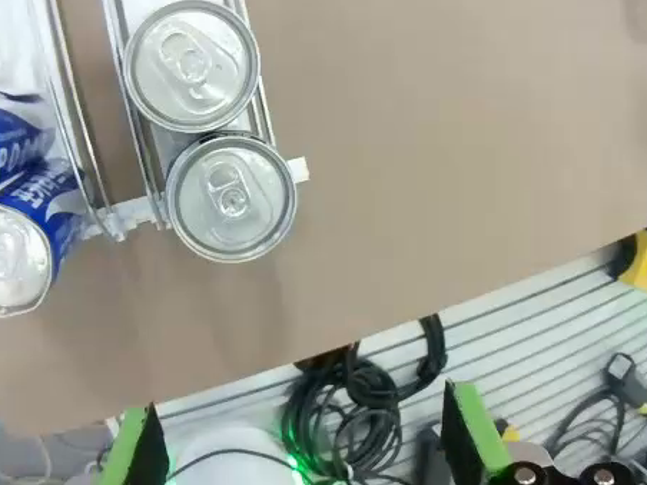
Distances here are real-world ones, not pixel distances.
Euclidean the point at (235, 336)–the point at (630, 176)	16 in
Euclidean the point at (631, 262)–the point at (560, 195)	12 in
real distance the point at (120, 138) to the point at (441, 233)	10 in
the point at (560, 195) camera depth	17 in
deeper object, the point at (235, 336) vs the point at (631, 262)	the point at (631, 262)
